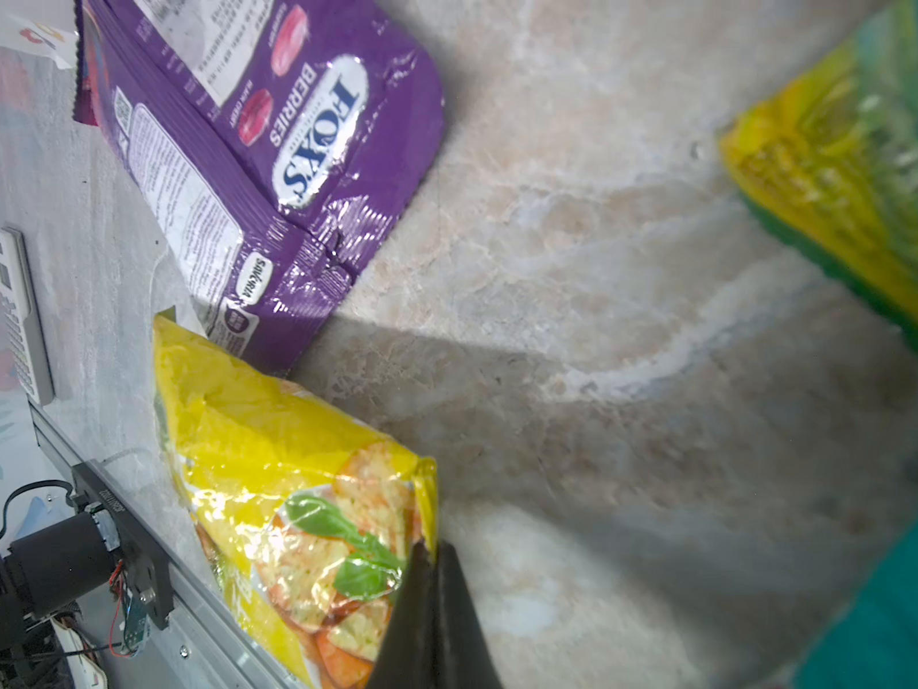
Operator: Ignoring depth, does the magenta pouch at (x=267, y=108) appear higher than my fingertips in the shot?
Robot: yes
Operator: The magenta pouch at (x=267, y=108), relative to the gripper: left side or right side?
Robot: left
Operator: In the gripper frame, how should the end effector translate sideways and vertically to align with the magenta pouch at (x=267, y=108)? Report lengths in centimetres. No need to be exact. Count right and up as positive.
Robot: [-5, 10]
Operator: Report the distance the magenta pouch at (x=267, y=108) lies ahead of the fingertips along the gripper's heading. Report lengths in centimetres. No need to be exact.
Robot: 7
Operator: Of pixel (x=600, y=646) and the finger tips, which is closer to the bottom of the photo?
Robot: pixel (x=600, y=646)
